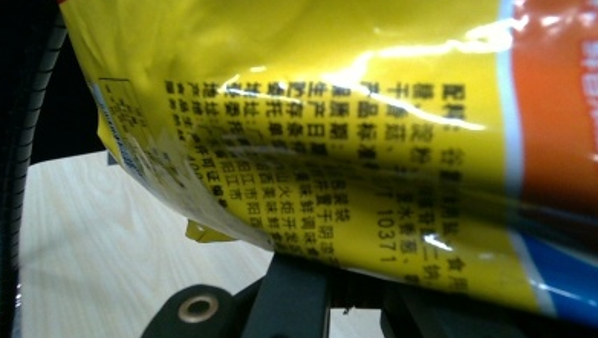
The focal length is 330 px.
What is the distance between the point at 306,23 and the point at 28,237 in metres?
0.301

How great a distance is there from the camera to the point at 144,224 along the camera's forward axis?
278 mm

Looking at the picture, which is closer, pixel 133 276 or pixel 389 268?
pixel 389 268

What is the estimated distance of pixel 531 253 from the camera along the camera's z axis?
0.048 meters

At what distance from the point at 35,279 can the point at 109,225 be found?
0.197ft

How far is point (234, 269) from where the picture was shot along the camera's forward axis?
0.796 ft

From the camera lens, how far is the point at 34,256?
240mm

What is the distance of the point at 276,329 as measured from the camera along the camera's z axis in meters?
0.055

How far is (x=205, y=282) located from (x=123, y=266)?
0.062 metres

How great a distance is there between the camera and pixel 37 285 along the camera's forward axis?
220 mm

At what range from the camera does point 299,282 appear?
6.5 centimetres

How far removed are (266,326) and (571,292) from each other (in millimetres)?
46

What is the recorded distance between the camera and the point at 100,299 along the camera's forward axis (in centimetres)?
21.4

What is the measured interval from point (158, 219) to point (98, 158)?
5.37 inches

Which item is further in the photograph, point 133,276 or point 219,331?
point 133,276

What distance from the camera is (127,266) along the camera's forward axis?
0.238m

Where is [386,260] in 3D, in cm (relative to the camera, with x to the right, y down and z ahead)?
(1.5, 1.6, 5.6)

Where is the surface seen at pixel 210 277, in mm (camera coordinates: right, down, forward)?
(-62, 76, 235)

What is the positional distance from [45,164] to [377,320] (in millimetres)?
352

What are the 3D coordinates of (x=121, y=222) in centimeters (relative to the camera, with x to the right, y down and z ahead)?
(-14.7, 4.4, 27.8)
